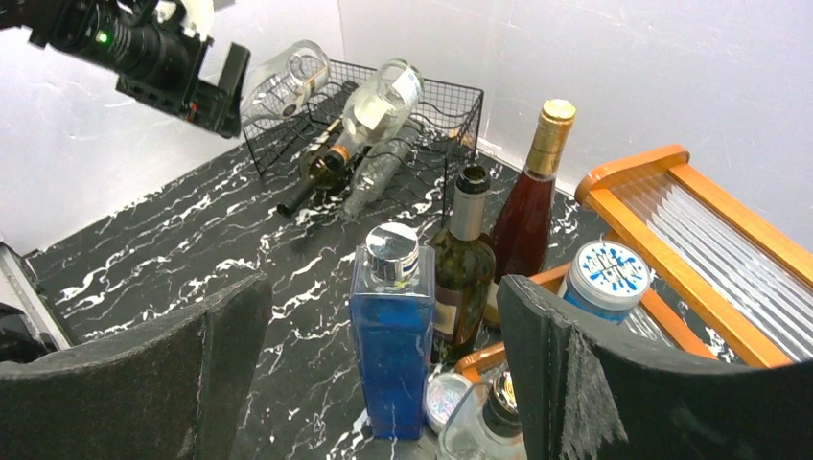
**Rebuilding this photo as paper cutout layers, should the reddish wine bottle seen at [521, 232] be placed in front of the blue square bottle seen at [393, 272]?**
no

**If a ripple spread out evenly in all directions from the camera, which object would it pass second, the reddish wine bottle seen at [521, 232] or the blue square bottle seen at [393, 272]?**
the reddish wine bottle

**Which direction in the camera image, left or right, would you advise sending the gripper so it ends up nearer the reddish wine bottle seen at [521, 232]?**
right

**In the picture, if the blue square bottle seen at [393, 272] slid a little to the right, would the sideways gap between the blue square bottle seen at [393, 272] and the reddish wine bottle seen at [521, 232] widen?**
no

